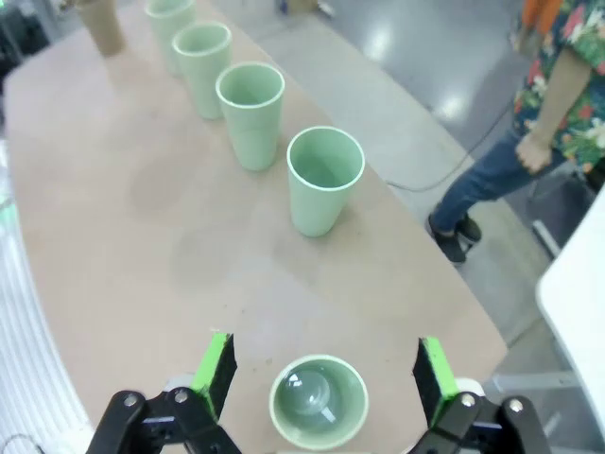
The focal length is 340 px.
point (526, 250) depth value - 157.7 centimetres
point (361, 318) depth value - 47.0 centimetres
point (212, 427) depth value - 7.7 centimetres
point (140, 69) depth value - 61.8 centimetres
point (108, 109) depth value - 57.6 centimetres
point (339, 22) depth value - 209.7 centimetres
